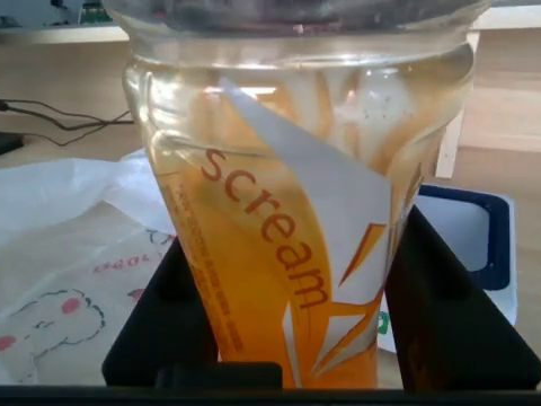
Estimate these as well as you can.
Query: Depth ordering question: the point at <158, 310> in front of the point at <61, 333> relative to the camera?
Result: Yes.
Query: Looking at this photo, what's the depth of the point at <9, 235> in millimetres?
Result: 336mm.
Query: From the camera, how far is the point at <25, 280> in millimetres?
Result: 310mm.
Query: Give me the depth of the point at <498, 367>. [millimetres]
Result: 64mm.
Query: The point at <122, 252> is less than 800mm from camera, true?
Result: Yes.
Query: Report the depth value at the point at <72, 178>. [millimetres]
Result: 377mm.
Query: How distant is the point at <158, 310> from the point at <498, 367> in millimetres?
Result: 67mm.
